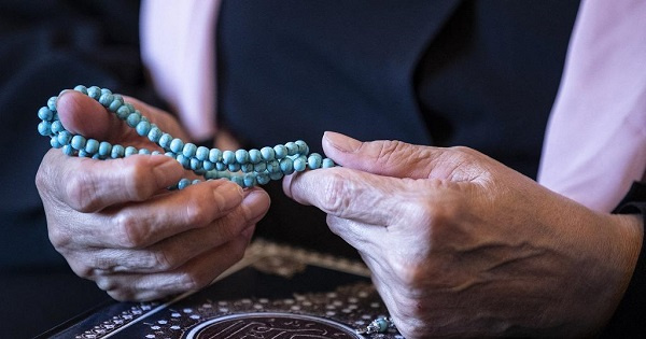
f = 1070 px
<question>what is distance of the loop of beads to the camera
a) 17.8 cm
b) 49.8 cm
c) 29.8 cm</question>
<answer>b) 49.8 cm</answer>
